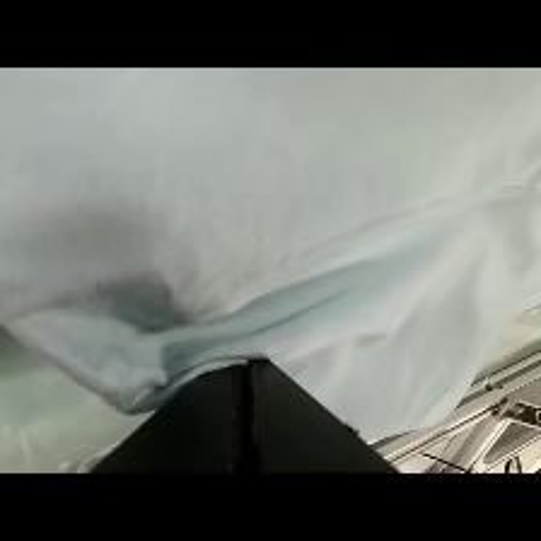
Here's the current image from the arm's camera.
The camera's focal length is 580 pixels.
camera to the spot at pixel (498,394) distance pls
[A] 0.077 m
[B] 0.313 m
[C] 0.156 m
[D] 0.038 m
B
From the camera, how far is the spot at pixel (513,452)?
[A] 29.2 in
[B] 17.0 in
B
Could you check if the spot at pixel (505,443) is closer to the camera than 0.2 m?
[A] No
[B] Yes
A
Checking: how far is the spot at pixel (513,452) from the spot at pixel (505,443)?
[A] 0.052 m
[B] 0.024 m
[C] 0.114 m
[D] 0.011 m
B
